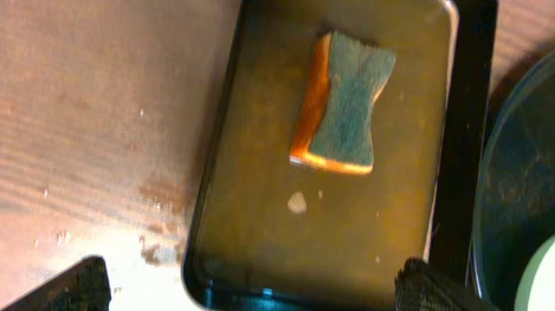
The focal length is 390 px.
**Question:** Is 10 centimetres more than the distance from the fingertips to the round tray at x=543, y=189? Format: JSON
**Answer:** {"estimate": false}

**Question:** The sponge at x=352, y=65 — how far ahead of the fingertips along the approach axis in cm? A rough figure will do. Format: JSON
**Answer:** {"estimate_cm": 19}

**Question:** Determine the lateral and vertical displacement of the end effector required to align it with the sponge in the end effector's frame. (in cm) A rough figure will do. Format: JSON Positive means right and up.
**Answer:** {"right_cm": 7, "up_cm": 0}

